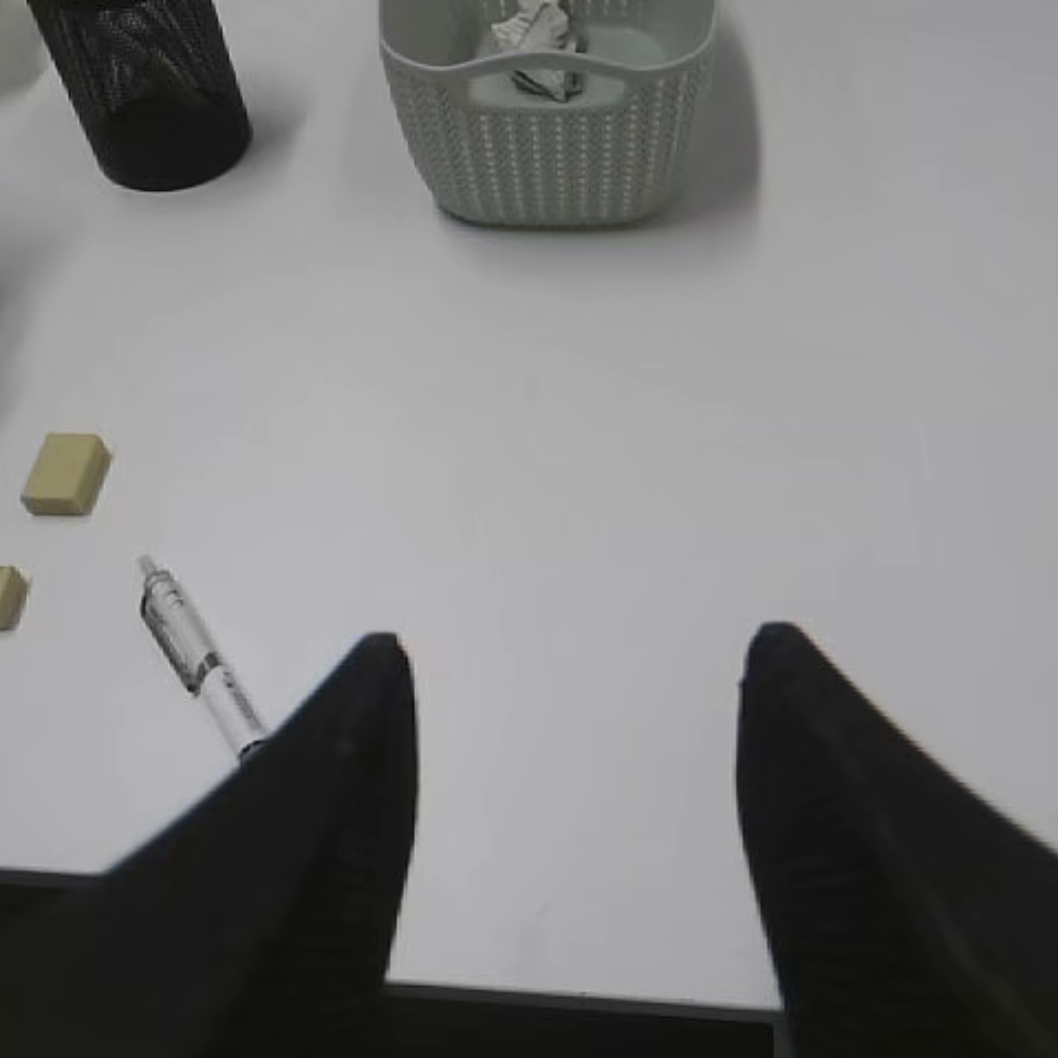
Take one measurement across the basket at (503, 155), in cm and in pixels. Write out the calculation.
Real size ≈ 13.2 cm
Edges: (397, 113), (697, 113)
Size in pixels = 697 − 397 = 300 px
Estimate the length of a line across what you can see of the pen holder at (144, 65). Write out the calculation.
Real size ≈ 7.4 cm
Edges: (73, 104), (227, 57)
Size in pixels = √((227 − 73)² + (104 − 57)²) = 161 px
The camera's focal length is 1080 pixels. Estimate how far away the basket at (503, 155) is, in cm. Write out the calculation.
Depth = focal length × real size / size in pixels = 1080 × 13.2 / 300 = 47.5 cm
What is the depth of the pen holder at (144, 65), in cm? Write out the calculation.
Depth = focal length × real size / size in pixels = 1080 × 7.4 / 161 = 49.6 cm
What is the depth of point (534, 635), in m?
0.38
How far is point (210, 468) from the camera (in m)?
0.43
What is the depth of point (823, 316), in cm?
47.9
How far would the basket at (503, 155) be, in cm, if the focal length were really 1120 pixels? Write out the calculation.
Depth = focal length × real size / size in pixels = 1120 × 13.2 / 300 = 49.3 cm
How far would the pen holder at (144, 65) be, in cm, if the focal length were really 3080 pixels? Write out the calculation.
Depth = focal length × real size / size in pixels = 3080 × 7.4 / 161 = 141.6 cm
